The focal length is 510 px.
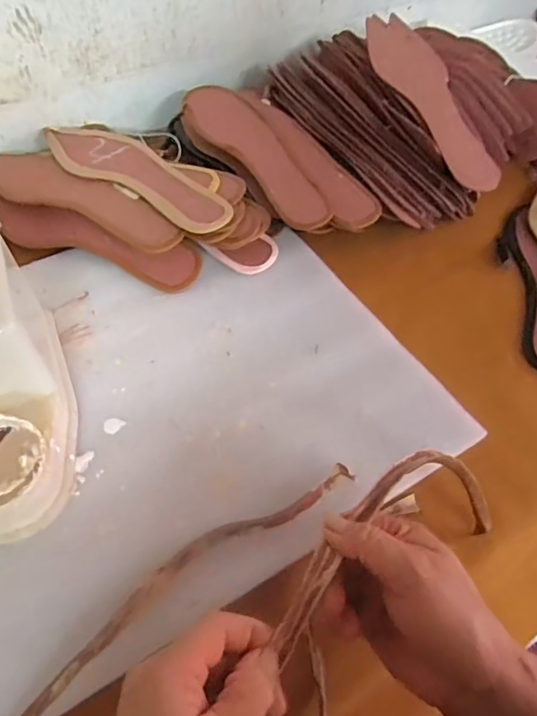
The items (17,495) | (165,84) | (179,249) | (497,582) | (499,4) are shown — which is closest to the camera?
(17,495)

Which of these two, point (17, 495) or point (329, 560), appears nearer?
point (329, 560)

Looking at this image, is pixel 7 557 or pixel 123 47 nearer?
pixel 7 557

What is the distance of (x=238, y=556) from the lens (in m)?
0.35

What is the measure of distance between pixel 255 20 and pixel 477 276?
41.2cm

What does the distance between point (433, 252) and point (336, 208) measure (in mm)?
121

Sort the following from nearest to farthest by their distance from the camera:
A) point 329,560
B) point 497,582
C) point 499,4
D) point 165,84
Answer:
point 329,560 → point 497,582 → point 165,84 → point 499,4

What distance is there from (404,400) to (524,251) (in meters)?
0.25

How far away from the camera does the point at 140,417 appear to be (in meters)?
0.41

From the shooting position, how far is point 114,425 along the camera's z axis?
15.80 inches

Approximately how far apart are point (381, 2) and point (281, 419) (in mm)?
630

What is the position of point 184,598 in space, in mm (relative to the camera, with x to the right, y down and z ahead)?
(-54, 155, 328)

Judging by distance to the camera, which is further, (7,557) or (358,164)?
(358,164)

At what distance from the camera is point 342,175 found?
20.90 inches

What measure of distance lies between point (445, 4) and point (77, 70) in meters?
0.56

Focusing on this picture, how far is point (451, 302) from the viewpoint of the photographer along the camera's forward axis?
510mm

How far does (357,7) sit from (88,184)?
455 millimetres

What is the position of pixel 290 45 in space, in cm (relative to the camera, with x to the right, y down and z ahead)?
(2.8, -40.7, 66.3)

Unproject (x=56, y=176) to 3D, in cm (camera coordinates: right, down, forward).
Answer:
(-22.0, -18.8, 52.7)

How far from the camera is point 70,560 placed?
1.138 feet

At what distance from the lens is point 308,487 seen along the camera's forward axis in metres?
0.37

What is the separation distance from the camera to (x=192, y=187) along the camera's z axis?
502 mm

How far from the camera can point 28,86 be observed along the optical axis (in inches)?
21.25
